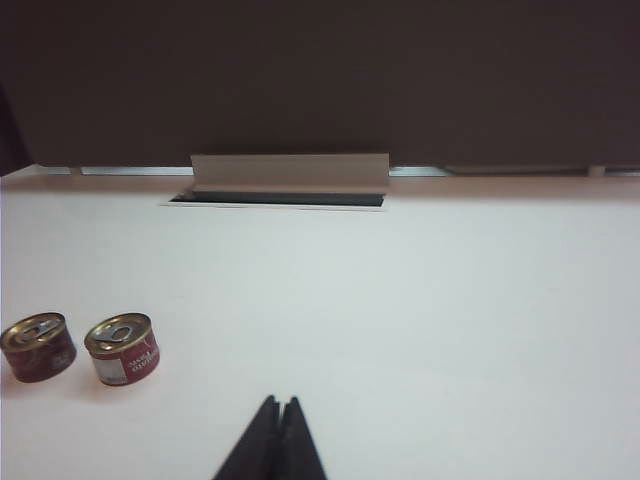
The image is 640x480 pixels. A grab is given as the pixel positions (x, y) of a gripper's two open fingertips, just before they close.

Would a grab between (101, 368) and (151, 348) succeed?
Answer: No

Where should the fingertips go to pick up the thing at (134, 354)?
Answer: [[80, 376], [169, 341]]

